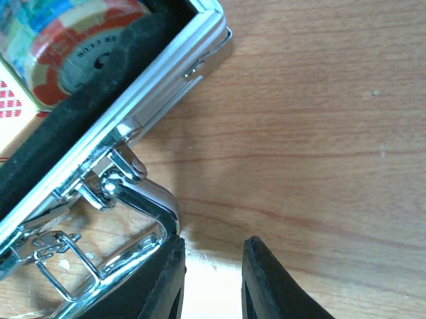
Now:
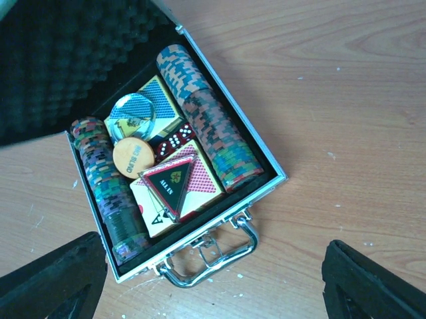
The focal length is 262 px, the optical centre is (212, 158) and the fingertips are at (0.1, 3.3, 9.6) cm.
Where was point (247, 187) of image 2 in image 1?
[99, 75]
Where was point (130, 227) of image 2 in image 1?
out of view
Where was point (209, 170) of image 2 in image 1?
out of view
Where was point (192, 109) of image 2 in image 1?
out of view
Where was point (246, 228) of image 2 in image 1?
[136, 197]
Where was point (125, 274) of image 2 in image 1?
out of view
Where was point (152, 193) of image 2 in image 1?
out of view
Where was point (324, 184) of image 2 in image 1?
[332, 40]
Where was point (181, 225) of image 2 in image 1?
out of view
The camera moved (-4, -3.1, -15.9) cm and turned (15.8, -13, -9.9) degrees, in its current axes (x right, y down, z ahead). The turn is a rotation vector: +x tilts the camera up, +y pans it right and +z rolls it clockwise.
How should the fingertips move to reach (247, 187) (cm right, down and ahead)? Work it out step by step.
Match in image 1: (99, 75)
Lens distortion: small
Corrected for the turn = (99, 75) rotated by (-15.8, 13, 9.9) degrees = (176, 141)
Parallax in x = 176 - 247 = -71 px
Pixels from centre = 176 - 212 = -36 px
Depth = (focal length · move right - pixels from centre · move ahead) / parallax = (262 · (-4) - (-36) · (-15.9)) / (-71) = (-1048 - 572.4) / (-71) = -1620.4 / (-71) = 22.8 cm
Right of the camera = (x - centre x) · depth / focal length = (247 - 212) · 22.8 / 262 = 3.0 cm
Down from the camera = (y - centre y) · depth / focal length = (187 - 158) · 22.8 / 262 = 2.5 cm
Offset = (right, down, depth) - fingertips = (3.0, 2.5, 22.8) - (0.1, 3.3, 9.6) = (2.9, -0.8, 13.2) cm
Between the fingers? no
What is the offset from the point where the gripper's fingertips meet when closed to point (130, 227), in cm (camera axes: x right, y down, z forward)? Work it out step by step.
Match in image 1: out of view, so can't triangulate
Estimated depth ≈ 27.3 cm
Right of the camera = (x - centre x) · depth / focal length = (130 - 212) · 27.3 / 262 = -8.5 cm
Down from the camera = (y - centre y) · depth / focal length = (227 - 158) · 27.3 / 262 = 7.2 cm
Offset = (right, down, depth) - fingertips = (-8.5, 7.2, 27.3) - (0.1, 3.3, 9.6) = (-8.6, 3.9, 17.7) cm
Between the fingers? no
